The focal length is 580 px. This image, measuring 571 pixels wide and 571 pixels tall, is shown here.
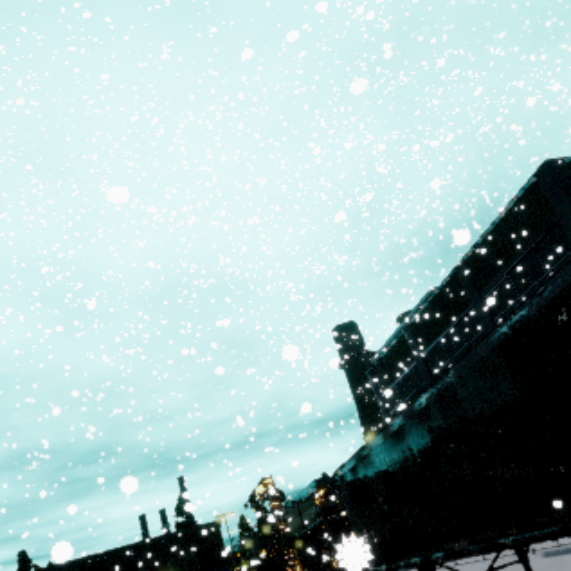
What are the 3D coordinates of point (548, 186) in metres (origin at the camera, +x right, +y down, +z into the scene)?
(11.90, -4.20, 27.64)

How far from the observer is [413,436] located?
36.0 feet

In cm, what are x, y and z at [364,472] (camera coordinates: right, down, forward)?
(191, 467, 1367)

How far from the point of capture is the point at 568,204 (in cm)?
2666

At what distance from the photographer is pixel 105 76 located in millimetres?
12839

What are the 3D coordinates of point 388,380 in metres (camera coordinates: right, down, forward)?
(8.00, 7.91, 45.18)

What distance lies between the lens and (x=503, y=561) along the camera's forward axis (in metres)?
17.3

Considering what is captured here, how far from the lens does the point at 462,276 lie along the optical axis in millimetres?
34395

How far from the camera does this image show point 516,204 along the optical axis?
98.4 feet

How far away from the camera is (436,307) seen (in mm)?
37609

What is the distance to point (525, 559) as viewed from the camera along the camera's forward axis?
1213 cm

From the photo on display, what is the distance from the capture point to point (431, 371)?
3917cm

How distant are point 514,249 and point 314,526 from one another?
4565 cm
